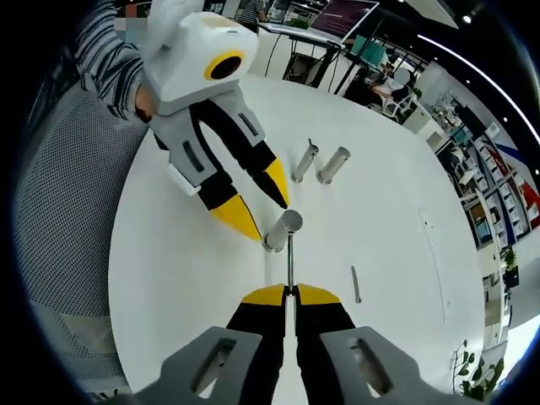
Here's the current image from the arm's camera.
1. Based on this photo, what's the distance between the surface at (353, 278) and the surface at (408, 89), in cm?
273.8 centimetres
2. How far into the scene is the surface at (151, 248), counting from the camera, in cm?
15.5 centimetres
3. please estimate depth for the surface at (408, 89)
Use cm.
157.9 centimetres
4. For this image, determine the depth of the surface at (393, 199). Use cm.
32.1 centimetres
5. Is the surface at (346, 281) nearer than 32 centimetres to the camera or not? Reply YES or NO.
YES
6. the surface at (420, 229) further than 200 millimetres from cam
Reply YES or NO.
YES
